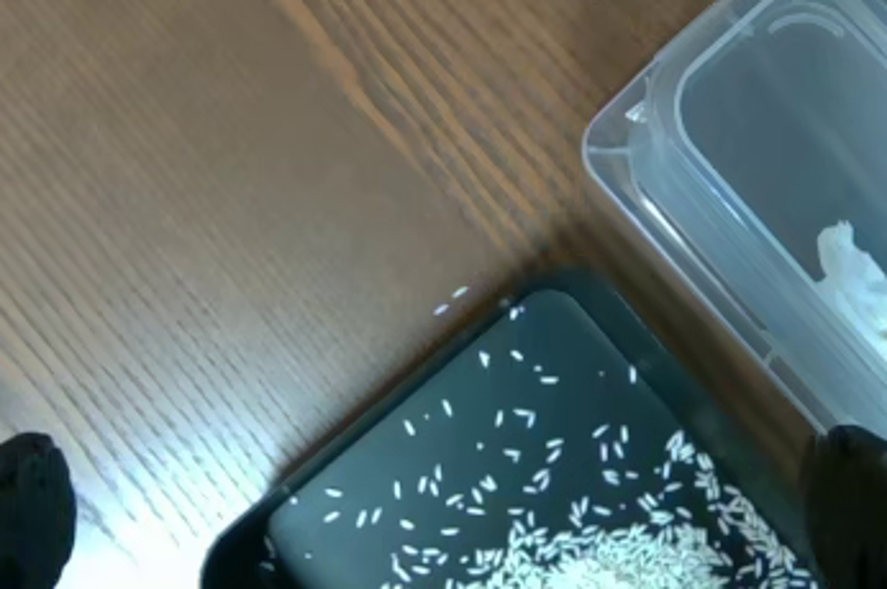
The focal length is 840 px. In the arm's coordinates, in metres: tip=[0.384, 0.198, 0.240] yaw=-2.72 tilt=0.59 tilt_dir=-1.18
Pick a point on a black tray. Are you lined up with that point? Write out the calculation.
Black tray: at (560, 370)
Going straight down, the gripper lands at: (414, 340)
Error right in the image ≈ 0.059 m
Error up in the image ≈ -0.011 m
Image right, in the arm's axes = (cos(yaw), sin(yaw)) = (cos(-2.72), sin(-2.72)) = (-0.912, -0.409)
Image up, in the arm's axes = (-sin(yaw), cos(yaw)) = (0.409, -0.912)
Move = error right × image right + error up × image up = 0.059 × (-0.912, -0.409) + (-0.011) × (0.409, -0.912) = (-0.058, -0.014) m
Target = tip + move = (0.384, 0.198) + (-0.058, -0.014) = (0.326, 0.184) m
Length of the move = √((-0.058)² + (-0.014)²) = 0.060 m
Lined up (within 0.02 m)? 0.060 ≥ 0.02, so no
